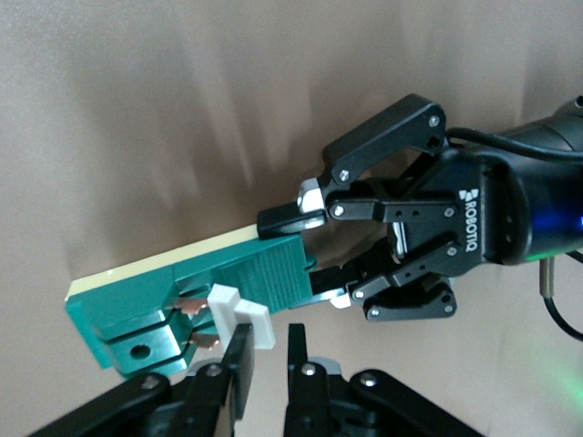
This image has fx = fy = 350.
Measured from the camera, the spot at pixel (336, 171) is 16.8 cm away.
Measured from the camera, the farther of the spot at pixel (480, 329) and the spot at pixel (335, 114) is the spot at pixel (480, 329).
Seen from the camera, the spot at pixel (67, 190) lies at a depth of 16.6 cm.
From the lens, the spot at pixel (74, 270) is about 18.1 cm away.
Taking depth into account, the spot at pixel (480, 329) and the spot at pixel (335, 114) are 24.5 cm apart.
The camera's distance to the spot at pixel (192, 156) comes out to 17.8 cm.
